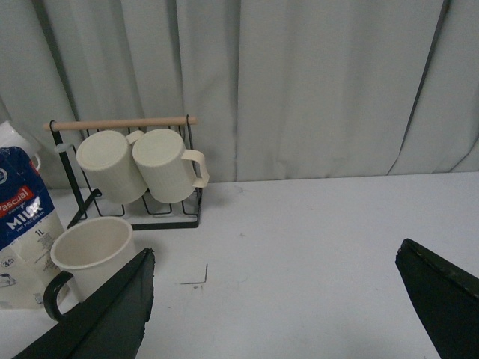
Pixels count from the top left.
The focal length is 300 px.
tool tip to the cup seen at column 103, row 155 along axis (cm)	30.8
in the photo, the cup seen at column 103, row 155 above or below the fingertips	above
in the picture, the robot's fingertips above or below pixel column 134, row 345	above
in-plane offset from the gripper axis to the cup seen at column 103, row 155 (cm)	20.2 left; 10.7 down
